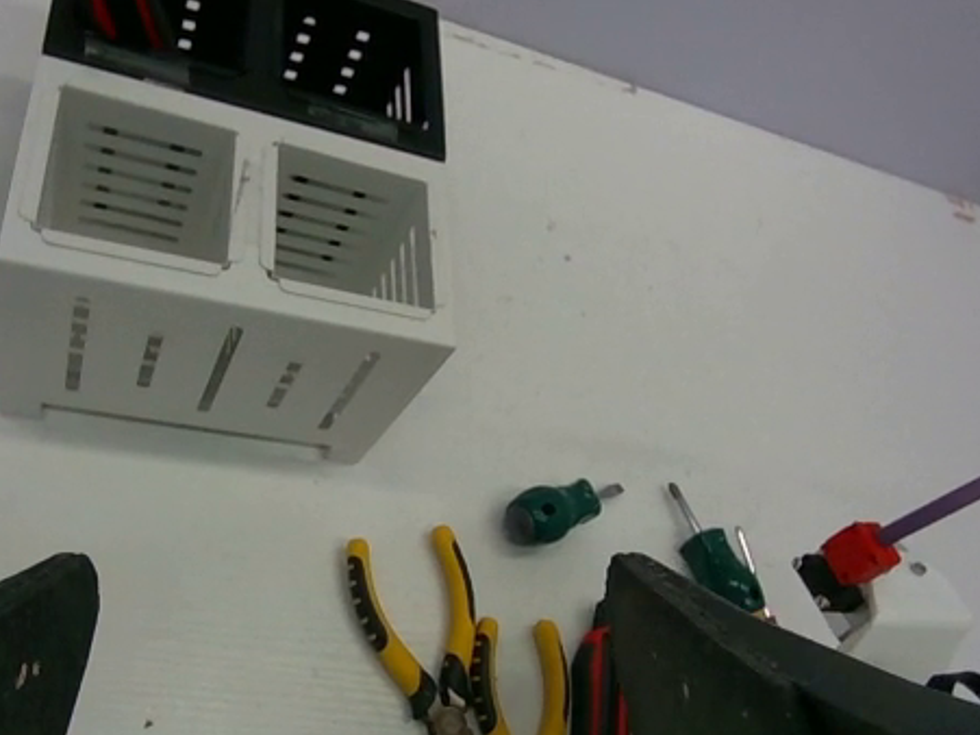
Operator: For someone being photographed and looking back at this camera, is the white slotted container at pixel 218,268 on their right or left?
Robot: right
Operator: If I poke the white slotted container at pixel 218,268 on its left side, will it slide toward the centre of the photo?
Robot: yes
